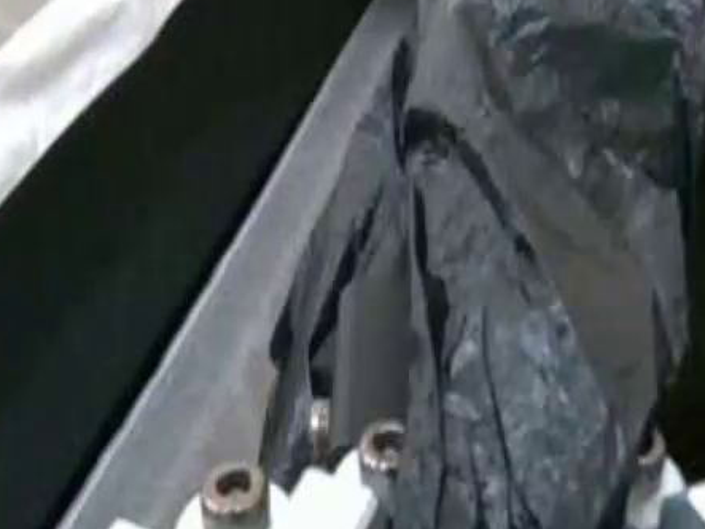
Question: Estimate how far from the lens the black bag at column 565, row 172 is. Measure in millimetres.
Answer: 104mm

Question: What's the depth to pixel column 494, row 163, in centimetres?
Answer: 10.4cm

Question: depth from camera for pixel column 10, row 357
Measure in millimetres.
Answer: 362mm

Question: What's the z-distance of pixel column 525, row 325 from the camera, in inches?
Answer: 3.7in

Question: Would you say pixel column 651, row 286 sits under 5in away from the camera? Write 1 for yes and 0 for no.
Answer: 1

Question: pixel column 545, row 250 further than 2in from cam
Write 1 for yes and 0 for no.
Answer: 1

